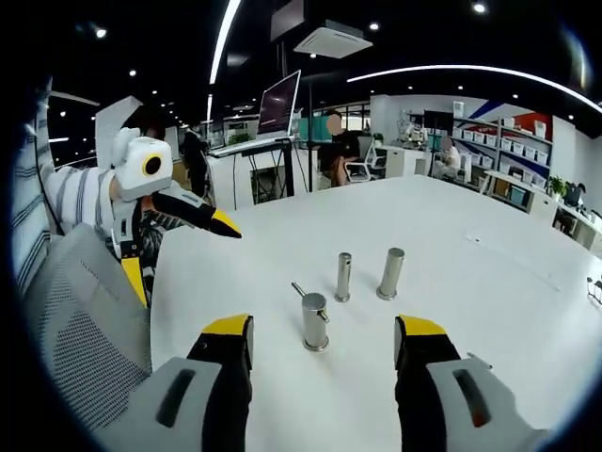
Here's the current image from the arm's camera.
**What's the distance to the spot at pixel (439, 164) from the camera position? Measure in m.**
Roughly 3.211 metres.

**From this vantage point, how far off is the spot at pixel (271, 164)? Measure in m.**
Roughly 1.890 metres.

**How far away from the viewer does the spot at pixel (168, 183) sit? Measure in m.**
Roughly 0.202 metres.

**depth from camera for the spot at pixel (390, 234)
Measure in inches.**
Roughly 14.6 inches.

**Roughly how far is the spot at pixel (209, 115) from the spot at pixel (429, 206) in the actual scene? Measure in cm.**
Roughly 529.4 centimetres.

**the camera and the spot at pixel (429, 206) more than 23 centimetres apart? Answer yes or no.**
Yes.

